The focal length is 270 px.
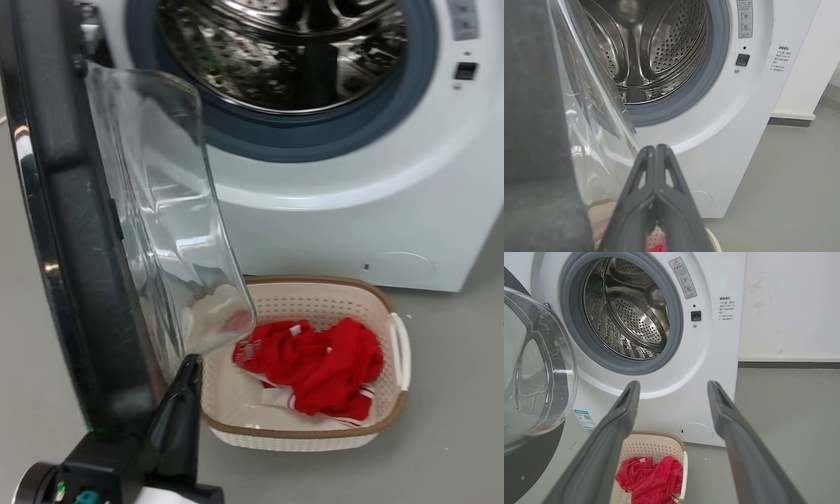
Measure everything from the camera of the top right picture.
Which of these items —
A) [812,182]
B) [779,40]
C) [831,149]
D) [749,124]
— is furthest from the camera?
[831,149]

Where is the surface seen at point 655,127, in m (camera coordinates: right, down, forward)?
(-0.036, 0.003, 0.573)

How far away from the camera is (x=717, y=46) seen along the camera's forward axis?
496mm

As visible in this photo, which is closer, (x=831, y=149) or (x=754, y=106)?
(x=754, y=106)

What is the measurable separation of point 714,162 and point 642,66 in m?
0.442

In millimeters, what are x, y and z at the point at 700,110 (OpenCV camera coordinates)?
(59, -34, 567)

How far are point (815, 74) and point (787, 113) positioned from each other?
0.716 ft

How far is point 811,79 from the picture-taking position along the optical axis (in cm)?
124.3

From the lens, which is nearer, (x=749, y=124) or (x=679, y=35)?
(x=749, y=124)

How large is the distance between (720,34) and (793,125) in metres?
1.051

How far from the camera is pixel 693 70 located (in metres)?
0.550

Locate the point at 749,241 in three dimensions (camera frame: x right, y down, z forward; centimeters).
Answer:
(22.0, 32.9, 75.2)

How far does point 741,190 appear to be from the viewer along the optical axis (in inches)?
36.29

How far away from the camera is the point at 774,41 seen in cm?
48.6

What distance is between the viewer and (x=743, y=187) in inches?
36.71

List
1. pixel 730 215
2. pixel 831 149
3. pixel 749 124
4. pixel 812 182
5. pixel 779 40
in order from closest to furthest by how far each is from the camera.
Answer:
pixel 779 40
pixel 749 124
pixel 730 215
pixel 812 182
pixel 831 149

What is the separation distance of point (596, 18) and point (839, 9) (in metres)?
0.952

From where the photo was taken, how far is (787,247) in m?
0.756

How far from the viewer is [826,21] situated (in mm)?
1102

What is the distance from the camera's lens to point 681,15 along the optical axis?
83.0cm

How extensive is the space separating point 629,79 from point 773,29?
544 mm

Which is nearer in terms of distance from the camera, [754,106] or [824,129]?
[754,106]

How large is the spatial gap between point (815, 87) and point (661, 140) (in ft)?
3.275
